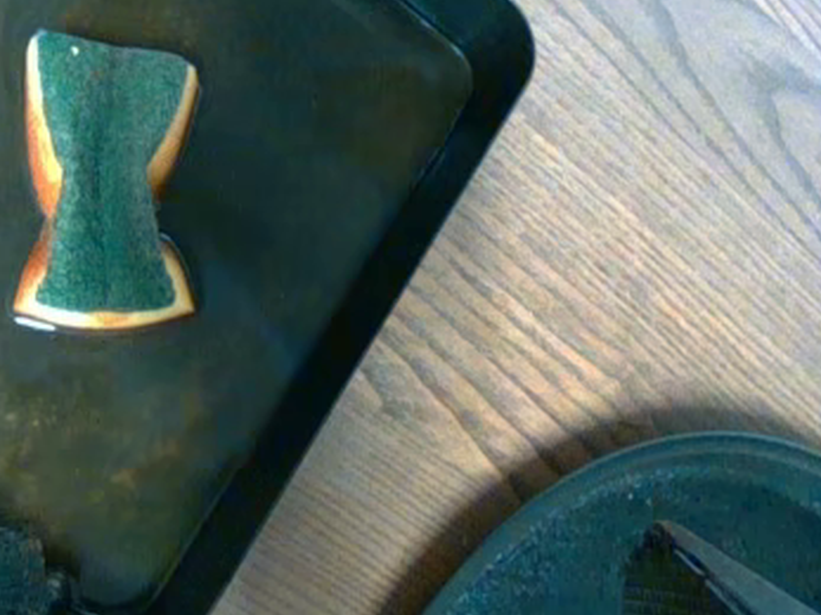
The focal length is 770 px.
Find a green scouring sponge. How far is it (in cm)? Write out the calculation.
Pixel: (112, 95)
Opposite edges: (103, 326), (116, 48)
Size in the image = √((116 − 103)² + (326 − 48)²) = 278 px
True size ≈ 8.9 cm
Depth = focal length × true size ÷ size in the image = 770 × 8.9 ÷ 278 = 24.7 cm
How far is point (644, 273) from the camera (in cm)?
34.7
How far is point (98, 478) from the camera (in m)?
0.256
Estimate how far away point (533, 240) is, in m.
0.329
